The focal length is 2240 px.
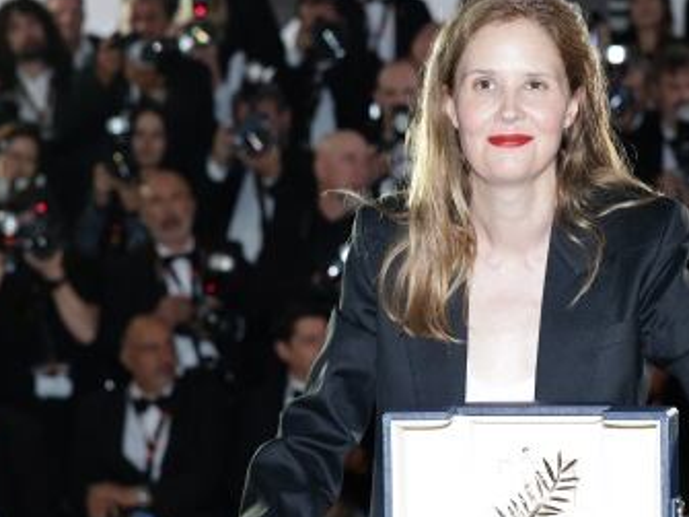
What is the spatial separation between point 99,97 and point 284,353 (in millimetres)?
1130

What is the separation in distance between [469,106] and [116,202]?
4.16m

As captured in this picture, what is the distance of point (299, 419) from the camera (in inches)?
95.1

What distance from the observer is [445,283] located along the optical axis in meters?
2.34

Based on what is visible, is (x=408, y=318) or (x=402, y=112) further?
(x=402, y=112)

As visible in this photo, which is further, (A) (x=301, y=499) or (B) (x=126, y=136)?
(B) (x=126, y=136)

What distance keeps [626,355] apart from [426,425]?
326 millimetres

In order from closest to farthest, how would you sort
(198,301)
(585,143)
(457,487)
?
(457,487), (585,143), (198,301)

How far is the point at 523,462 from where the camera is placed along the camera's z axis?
2.08 m

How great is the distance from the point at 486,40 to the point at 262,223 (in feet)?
13.3

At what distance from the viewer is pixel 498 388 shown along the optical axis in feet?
7.64

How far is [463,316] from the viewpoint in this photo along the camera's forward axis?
7.70 ft

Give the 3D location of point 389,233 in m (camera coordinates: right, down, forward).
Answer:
(0.05, -0.03, 2.42)

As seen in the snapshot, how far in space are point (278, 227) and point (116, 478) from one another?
0.85 meters

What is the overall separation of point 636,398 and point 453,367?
0.21 metres

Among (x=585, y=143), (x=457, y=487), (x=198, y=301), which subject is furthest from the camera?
(x=198, y=301)

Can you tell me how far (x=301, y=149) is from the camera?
20.9 feet

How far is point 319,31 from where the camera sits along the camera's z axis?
21.2 ft

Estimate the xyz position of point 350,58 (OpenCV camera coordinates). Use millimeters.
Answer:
(17, -580, 6506)

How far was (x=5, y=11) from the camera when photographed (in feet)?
22.0

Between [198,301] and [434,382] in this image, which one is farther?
[198,301]

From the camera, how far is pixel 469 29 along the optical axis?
7.61 ft

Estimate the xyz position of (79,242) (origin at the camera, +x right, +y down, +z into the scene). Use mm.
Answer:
(-740, -47, 6334)
